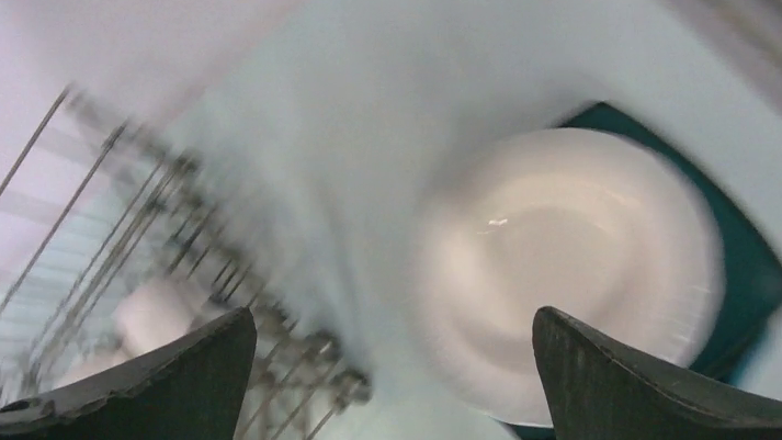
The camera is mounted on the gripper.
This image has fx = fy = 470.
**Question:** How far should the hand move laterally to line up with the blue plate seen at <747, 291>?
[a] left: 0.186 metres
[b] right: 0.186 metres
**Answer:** b

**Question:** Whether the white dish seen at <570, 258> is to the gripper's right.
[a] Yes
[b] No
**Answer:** a

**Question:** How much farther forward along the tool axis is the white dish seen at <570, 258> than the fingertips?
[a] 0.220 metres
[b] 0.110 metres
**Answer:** b

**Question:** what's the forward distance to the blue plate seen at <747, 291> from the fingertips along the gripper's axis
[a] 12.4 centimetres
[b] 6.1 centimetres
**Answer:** b

